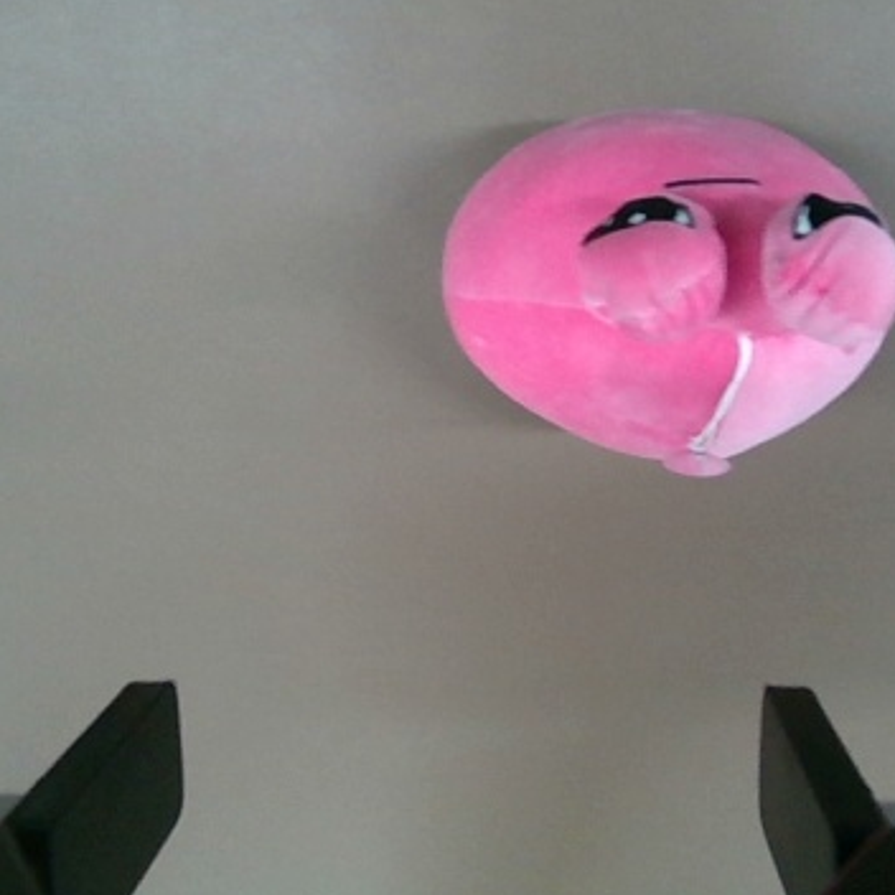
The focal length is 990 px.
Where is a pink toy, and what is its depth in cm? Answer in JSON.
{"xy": [672, 283], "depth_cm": 30.1}
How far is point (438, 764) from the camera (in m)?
0.579
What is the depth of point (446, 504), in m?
0.533
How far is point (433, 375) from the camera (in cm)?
51.3
